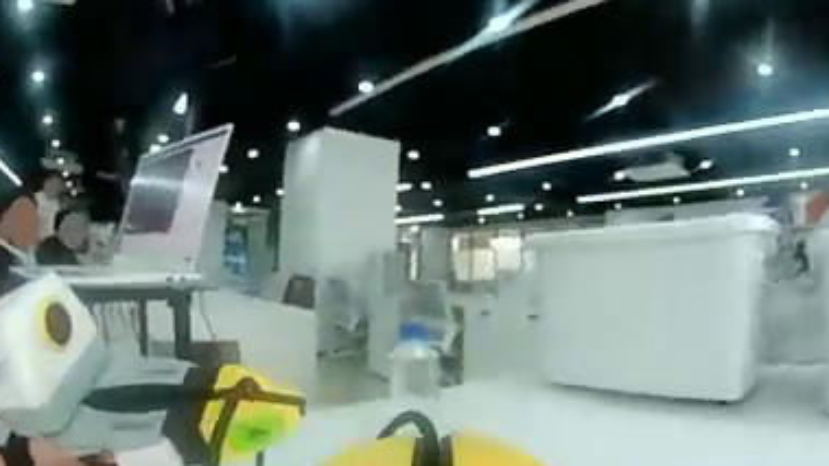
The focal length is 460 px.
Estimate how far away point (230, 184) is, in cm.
524.1
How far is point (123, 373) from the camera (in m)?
0.20
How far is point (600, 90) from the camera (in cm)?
434.2
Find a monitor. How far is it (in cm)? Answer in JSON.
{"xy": [173, 182], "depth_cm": 71.5}
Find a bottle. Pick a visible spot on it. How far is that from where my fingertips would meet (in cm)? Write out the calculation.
Where the fingertips would meet: pixel (487, 400), depth ≈ 12.8 cm
Bottle: pixel (416, 357), depth ≈ 53.4 cm
Ahead = object depth − fingertip depth = 53.4 − 12.8 = 40.6 cm
Right of the fingertips ≈ -5.0 cm
Down from the fingertips ≈ 11.9 cm
Total distance = √(ahead² + right² + down²) = √(40.6² + (-5.0)² + 11.9²) = 42.6 cm
